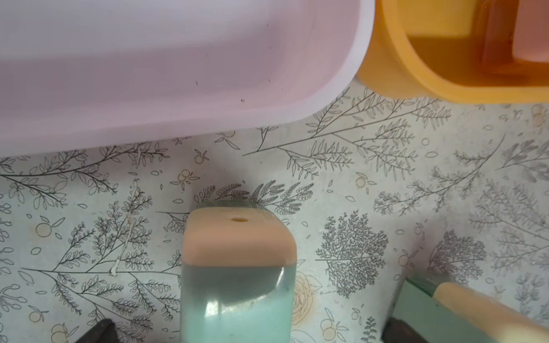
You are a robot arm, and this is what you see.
farthest of pixel [384, 32] and pixel [531, 156] ... Pixel [531, 156]
farther one between pixel [215, 136] and pixel [393, 126] ... Pixel [393, 126]
proximity winner pixel [481, 155] vs pixel [12, 297] ... Pixel [12, 297]
